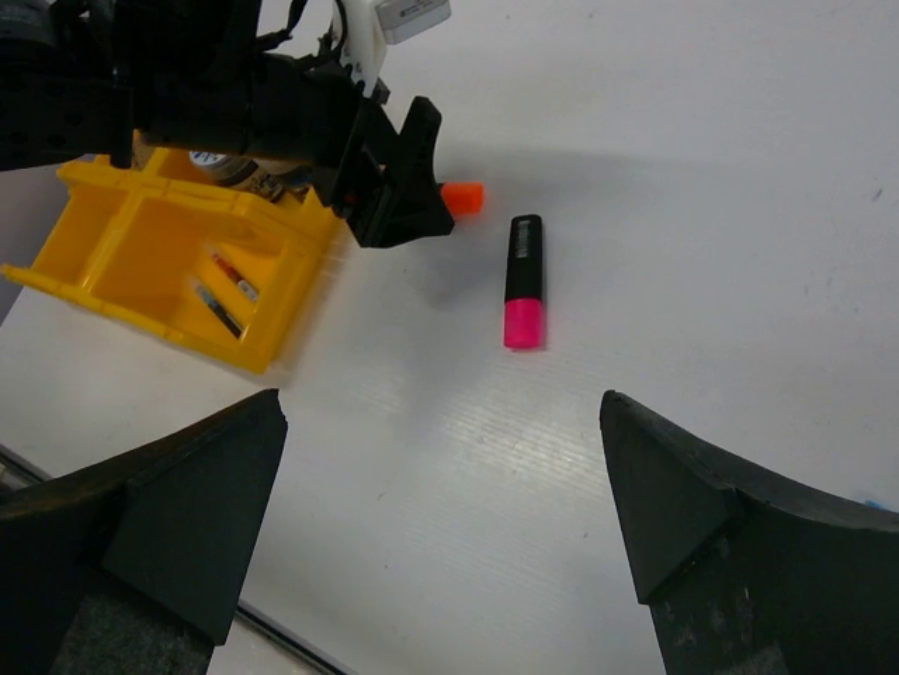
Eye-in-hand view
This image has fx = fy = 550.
(1) Please estimate the fingertips' distance from the pink highlighter. A rough figure will do.
Solution: 24 cm
